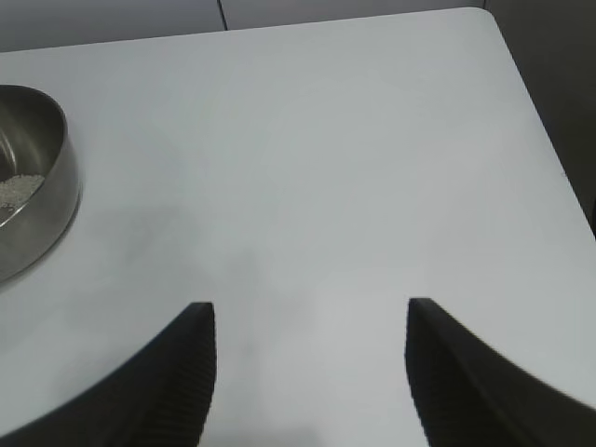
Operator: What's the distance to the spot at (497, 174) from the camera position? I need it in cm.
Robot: approx. 43.0 centimeters
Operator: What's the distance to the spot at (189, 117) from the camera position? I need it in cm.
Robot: approx. 52.0 centimeters
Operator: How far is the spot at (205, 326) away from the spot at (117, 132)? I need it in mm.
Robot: approx. 452 millimeters
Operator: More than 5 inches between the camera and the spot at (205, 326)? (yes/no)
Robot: no
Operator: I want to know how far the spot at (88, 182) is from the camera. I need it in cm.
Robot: approx. 46.3 centimeters
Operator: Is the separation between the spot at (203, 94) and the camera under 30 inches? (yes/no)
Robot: yes
